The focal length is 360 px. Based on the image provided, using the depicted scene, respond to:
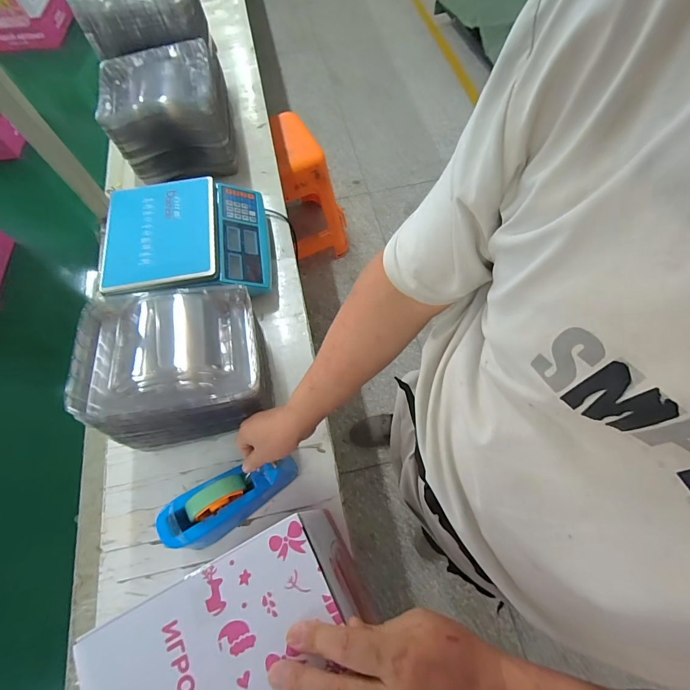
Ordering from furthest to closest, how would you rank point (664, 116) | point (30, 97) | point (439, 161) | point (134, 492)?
point (439, 161) > point (30, 97) > point (134, 492) > point (664, 116)

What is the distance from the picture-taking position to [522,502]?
0.816ft

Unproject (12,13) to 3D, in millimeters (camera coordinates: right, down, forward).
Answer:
(-1049, -1047, 1125)

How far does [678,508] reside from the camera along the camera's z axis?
0.580 feet

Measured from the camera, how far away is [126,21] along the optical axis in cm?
77.0

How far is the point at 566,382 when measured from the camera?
19.8 cm

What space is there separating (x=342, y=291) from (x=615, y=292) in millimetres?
1440

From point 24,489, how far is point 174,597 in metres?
0.70

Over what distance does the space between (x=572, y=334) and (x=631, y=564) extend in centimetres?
13.1

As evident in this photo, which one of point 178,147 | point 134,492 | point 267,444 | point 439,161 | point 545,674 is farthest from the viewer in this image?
point 439,161

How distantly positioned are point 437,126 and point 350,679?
216.7 centimetres

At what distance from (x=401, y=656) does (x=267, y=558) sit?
12.4 cm

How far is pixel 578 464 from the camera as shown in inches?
8.62

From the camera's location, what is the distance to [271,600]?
292 millimetres

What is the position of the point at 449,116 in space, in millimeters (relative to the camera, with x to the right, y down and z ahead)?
(546, -1193, 1864)

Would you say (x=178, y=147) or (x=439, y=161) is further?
(x=439, y=161)

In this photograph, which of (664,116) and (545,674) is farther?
(545,674)

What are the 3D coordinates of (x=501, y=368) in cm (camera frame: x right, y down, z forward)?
(11.3, 1.7, 25.7)

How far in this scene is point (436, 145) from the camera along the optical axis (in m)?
1.81

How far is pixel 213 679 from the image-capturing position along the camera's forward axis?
0.27 metres

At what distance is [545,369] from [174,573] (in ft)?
2.06

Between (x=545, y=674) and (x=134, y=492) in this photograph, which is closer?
(x=545, y=674)

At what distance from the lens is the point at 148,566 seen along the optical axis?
56.8 centimetres
